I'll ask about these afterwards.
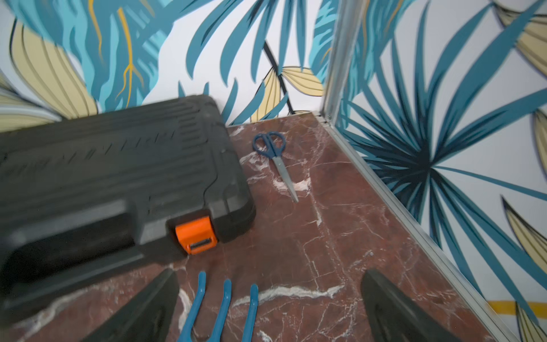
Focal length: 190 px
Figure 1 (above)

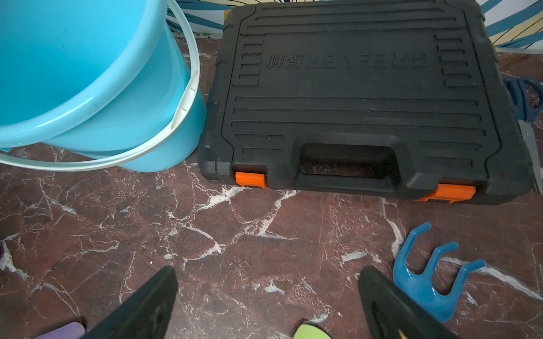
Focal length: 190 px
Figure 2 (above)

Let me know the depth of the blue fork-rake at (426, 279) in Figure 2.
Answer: 9.1 inches
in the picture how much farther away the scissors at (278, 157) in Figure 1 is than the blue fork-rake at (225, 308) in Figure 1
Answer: 6.0 inches
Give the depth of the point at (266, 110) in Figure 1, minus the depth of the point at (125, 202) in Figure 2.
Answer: 6.7 inches
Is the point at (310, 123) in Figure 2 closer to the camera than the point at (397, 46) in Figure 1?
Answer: yes
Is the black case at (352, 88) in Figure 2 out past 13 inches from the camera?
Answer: no
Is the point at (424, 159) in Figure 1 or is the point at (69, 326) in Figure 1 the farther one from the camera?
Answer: the point at (424, 159) in Figure 1
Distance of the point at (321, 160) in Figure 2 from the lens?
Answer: 10.6 inches
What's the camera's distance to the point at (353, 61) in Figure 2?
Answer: 9.9 inches
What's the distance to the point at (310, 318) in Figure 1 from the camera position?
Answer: 8.3 inches
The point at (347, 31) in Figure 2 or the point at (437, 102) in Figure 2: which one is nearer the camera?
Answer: the point at (437, 102) in Figure 2
